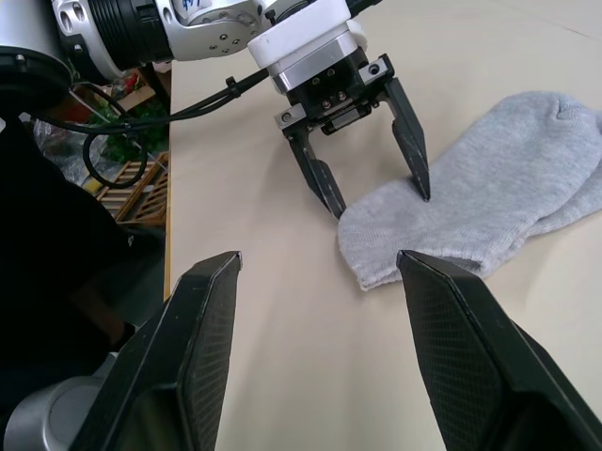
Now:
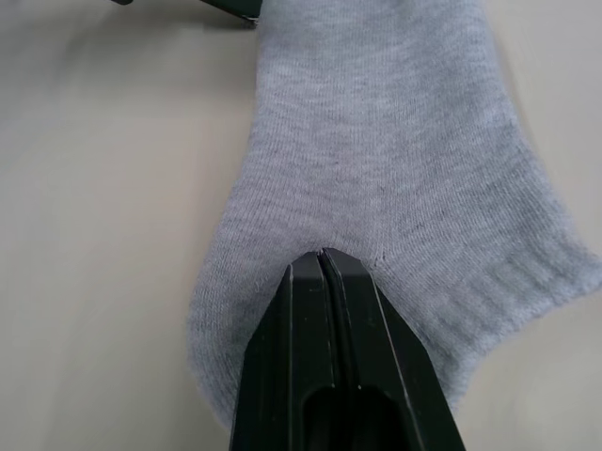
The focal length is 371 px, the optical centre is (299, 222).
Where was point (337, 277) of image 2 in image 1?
on the gripper
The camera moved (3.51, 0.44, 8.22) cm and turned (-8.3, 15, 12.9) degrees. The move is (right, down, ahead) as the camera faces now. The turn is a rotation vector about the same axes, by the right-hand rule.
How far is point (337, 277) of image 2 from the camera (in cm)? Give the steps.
In image 1: it moves with the camera, so can't triangulate
Depth by eye ≈ 7.4 cm
